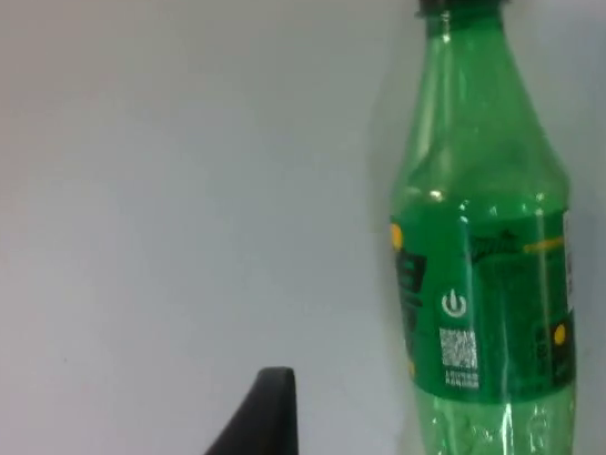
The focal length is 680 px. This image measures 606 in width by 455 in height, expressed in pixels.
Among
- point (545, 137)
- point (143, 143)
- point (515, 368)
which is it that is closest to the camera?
point (515, 368)

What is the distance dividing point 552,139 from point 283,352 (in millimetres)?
140

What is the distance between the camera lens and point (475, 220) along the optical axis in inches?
8.73

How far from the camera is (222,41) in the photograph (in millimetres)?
268

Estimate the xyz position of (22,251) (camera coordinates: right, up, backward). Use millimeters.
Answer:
(-113, -10, -279)

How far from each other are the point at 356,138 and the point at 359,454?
134 mm

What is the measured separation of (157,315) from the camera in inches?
11.13

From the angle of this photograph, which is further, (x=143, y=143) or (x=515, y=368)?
(x=143, y=143)

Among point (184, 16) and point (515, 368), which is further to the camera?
point (184, 16)

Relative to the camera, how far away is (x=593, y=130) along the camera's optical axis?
273 mm

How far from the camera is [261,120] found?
0.27m

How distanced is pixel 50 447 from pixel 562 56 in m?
0.26

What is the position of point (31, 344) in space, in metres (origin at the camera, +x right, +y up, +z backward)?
(-0.111, -0.048, -0.284)

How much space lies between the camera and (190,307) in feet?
0.93

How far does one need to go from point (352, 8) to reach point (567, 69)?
0.09 meters

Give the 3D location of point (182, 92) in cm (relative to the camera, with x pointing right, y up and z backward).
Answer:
(-4.7, 5.3, -27.0)

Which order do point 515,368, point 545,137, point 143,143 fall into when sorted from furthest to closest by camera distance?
point 143,143 → point 545,137 → point 515,368

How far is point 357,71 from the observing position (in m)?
0.27

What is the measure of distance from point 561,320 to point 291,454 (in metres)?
0.16

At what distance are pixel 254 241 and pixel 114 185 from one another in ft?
0.20

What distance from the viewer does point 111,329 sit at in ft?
0.93

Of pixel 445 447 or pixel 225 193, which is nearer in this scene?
pixel 445 447

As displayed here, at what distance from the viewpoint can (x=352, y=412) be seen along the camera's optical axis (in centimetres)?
28.9
